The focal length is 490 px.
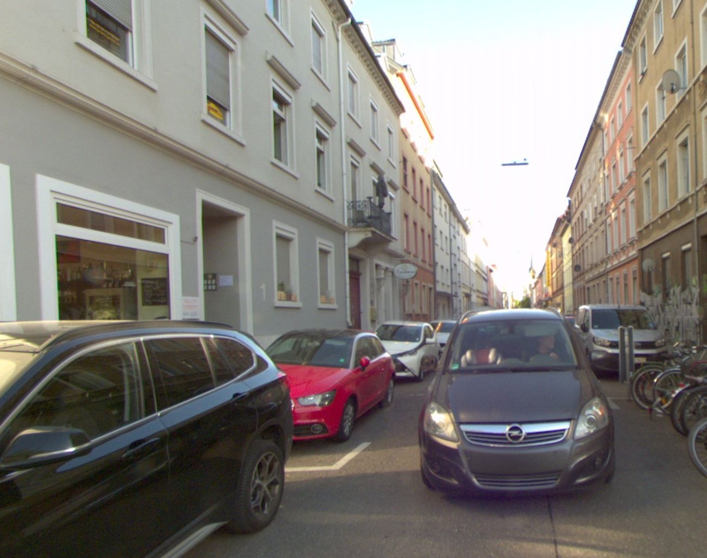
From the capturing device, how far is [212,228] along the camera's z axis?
12170 mm

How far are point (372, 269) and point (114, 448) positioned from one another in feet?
58.7

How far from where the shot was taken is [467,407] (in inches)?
157

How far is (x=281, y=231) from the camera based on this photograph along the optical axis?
44.2ft

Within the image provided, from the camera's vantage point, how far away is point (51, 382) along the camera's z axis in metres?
2.75

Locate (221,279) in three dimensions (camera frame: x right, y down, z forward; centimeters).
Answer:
(-268, 5, 1203)

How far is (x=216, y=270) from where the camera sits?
474 inches

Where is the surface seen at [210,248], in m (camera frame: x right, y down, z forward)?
(-2.90, -0.62, 12.15)

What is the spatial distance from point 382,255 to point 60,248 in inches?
602

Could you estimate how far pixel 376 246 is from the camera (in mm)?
20030

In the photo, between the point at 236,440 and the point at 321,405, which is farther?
the point at 321,405

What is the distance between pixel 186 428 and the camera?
154 inches

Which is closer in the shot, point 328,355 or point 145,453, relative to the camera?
point 145,453

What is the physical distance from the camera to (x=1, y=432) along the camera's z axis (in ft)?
7.94

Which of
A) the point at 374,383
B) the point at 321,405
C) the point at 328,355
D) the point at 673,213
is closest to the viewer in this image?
the point at 321,405

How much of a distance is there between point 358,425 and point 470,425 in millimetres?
3623

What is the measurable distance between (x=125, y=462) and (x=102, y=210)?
630 cm

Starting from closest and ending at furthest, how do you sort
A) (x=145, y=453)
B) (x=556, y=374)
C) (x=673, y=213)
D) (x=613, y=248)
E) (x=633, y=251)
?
(x=145, y=453)
(x=556, y=374)
(x=673, y=213)
(x=633, y=251)
(x=613, y=248)

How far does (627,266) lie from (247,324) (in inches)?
831

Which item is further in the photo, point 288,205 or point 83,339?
point 288,205

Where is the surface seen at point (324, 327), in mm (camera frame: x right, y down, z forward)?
(-705, 1515, 15726)

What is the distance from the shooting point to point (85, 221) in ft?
26.8

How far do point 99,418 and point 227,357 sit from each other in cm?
132
